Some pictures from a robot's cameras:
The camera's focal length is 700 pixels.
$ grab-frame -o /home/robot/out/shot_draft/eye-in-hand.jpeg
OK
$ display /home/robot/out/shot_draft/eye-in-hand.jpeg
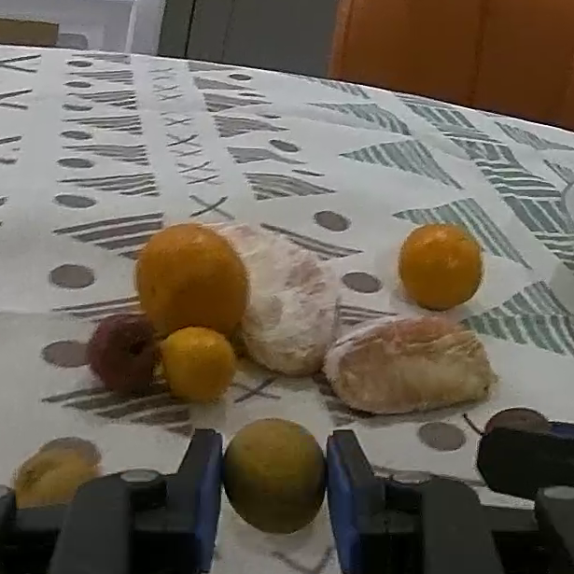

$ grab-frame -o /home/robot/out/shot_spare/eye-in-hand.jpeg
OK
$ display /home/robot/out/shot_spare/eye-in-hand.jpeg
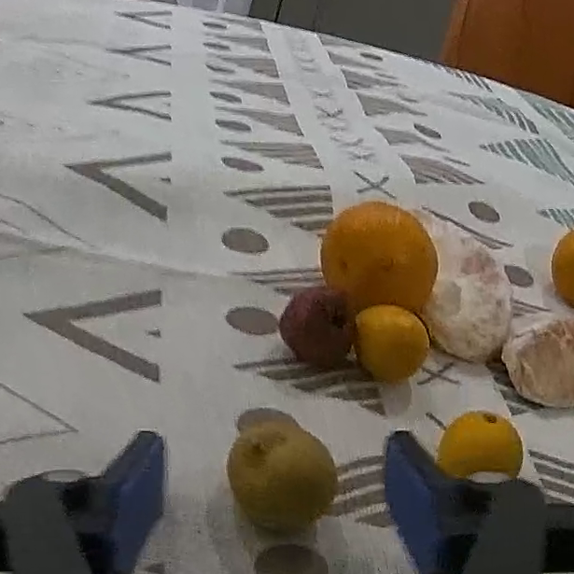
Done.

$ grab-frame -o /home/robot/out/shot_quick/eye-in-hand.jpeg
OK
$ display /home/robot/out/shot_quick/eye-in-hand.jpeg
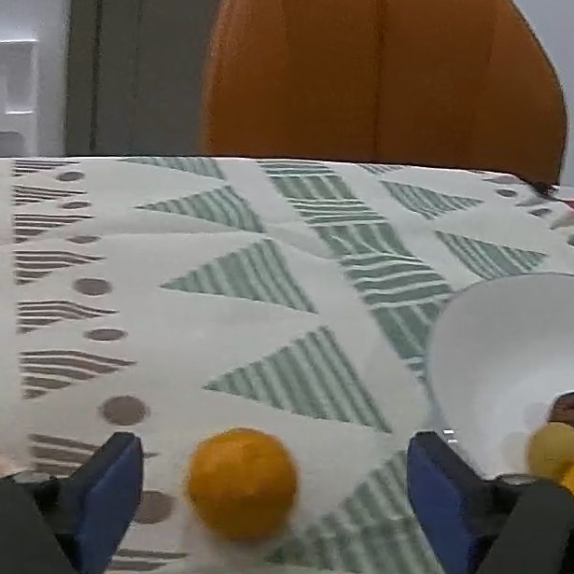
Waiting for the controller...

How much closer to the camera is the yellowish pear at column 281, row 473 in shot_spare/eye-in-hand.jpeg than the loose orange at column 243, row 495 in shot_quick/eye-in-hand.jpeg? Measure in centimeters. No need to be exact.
7 cm.

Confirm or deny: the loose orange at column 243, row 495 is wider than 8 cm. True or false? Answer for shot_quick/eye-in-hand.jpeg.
False.

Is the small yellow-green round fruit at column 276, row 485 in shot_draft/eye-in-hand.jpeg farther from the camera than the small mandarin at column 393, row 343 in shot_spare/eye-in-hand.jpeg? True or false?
False.

